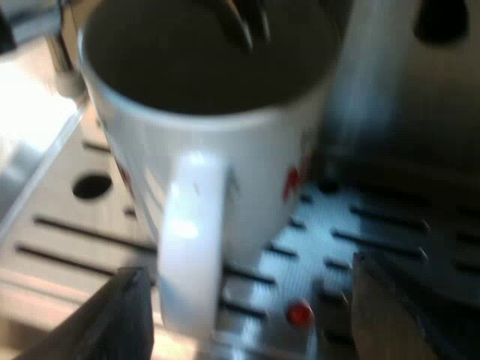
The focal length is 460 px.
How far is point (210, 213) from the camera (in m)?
0.122
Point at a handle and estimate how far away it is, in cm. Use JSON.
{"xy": [190, 238], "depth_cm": 11.9}
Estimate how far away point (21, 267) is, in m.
0.199
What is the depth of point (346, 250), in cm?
20.9
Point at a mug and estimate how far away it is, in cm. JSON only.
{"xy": [214, 179], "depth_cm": 12.8}
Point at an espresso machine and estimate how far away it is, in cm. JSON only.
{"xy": [391, 191], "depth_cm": 22.7}
